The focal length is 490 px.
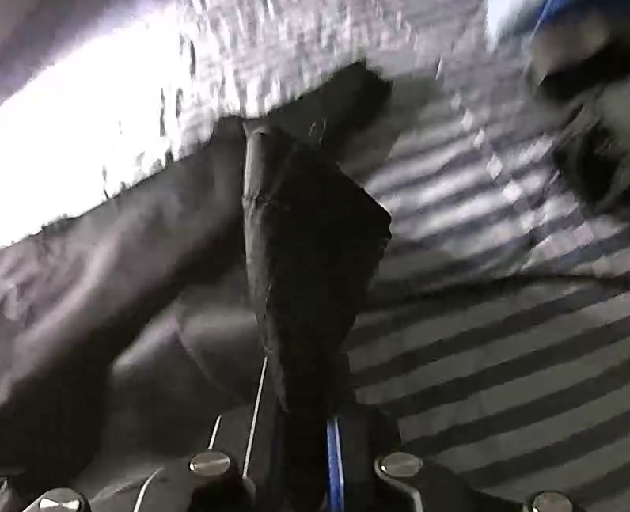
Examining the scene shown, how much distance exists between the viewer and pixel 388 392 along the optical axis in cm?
20.9

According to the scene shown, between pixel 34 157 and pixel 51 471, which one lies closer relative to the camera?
pixel 51 471

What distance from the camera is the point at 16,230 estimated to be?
414 millimetres

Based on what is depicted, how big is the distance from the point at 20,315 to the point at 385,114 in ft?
0.951

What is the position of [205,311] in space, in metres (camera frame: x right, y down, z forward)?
(-0.058, 0.030, 0.255)

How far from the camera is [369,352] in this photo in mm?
223

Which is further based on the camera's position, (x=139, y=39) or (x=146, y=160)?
(x=139, y=39)

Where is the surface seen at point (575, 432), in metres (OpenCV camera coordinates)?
(0.106, 0.073, 0.168)

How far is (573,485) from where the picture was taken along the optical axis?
0.157 metres

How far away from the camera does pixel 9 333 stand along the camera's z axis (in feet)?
0.949

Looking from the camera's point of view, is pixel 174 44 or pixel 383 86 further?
pixel 174 44

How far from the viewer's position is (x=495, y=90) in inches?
11.34

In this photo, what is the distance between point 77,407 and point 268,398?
0.204 metres

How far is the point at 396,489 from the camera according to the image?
7.1cm

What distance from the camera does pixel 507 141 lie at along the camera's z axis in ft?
0.862

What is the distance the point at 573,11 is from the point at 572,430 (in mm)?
194

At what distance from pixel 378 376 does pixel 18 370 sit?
0.718ft
